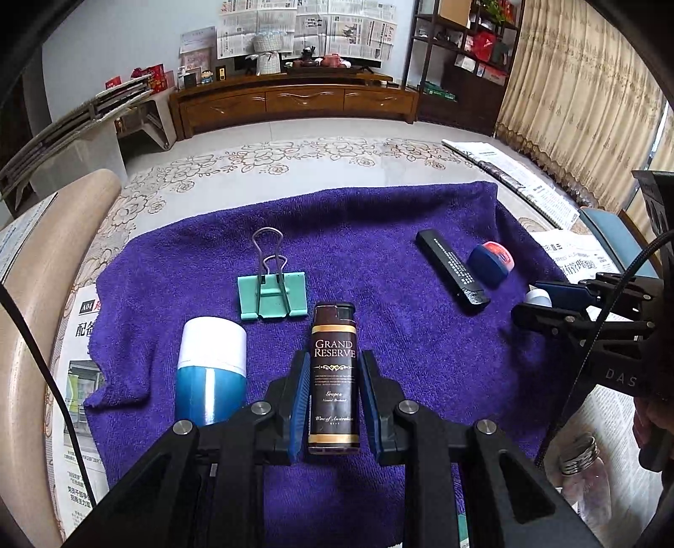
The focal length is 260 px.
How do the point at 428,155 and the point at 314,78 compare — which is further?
the point at 314,78

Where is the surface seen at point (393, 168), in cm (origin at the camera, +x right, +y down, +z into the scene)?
(7.6, -15.7, 29.3)

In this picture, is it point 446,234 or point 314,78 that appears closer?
point 446,234

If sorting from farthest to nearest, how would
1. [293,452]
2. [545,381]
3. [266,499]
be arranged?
[545,381]
[266,499]
[293,452]

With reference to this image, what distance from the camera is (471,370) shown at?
140 mm

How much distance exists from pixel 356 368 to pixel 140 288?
0.145 m

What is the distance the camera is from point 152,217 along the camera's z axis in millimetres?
220

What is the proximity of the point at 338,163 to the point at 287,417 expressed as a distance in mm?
295

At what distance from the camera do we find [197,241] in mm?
164

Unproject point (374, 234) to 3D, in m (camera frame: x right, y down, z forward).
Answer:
(0.033, -0.048, 0.204)

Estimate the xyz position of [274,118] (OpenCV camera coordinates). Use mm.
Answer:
(-411, -1230, 1491)

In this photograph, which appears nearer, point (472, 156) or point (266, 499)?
point (266, 499)

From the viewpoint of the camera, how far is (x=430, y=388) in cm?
13.4

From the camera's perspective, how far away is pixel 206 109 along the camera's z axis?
1270 millimetres

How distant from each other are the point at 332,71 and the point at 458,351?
1.924m

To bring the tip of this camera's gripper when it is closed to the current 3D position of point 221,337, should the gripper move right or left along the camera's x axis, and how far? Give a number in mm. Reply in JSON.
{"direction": "left", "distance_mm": 51}

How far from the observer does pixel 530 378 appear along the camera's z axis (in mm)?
136

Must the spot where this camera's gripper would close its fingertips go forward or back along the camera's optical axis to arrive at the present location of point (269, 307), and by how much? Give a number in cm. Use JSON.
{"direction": "forward", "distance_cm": 2.0}

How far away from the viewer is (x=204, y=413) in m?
0.089

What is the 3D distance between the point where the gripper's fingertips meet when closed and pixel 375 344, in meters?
0.032

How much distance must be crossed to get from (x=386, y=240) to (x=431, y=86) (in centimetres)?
232.3

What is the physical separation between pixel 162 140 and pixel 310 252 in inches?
72.49

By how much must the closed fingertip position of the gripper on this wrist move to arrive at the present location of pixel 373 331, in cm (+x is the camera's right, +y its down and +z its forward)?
(2.5, -1.2, 2.3)

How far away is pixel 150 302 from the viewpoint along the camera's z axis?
0.141m

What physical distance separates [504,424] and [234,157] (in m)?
0.398

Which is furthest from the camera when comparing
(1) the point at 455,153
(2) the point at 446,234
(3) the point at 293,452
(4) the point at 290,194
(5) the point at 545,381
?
(1) the point at 455,153

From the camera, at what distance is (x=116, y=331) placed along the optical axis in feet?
0.354
